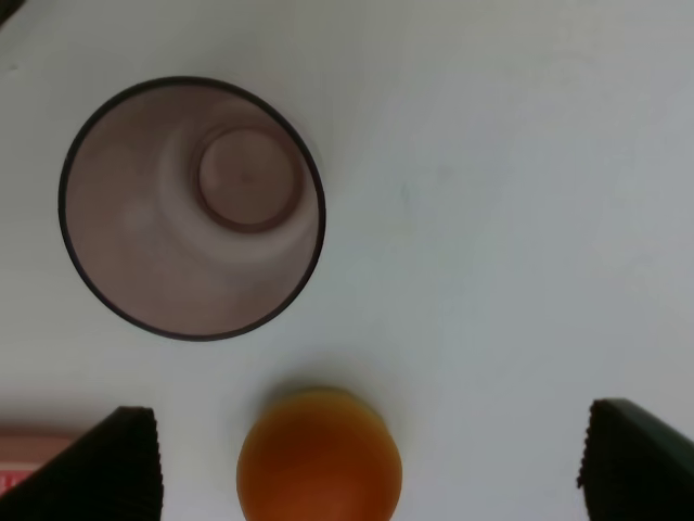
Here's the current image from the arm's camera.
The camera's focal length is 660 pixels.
(1) Next: depth of the point at <106, 411> minus depth of the point at <154, 472>. In inches, please. Say it as you would aloud.
Solution: Eight inches
(2) Report the point-to-point distance between the point at <453, 53> and the point at <241, 147>. In inches, please. Say it as you would aloud.
Solution: Four inches
(3) The point at <241, 147> is how far from the camera in inches? Say it as you would aloud.
Solution: Eleven inches
(4) Say the depth of the point at <320, 150>. In inches, please. Say it as you would aloud.
Solution: Eleven inches
(5) The point at <629, 326> is how far from the camera in inches? Say it as you would aloud.
Solution: Eleven inches
(6) Estimate depth: the point at <300, 291>. In inches, please. Say it as you would aloud.
Solution: Eleven inches
(7) I'd like the distance from the camera to the point at <453, 53>. In inches, please. Say it as you would aloud.
Solution: Ten inches
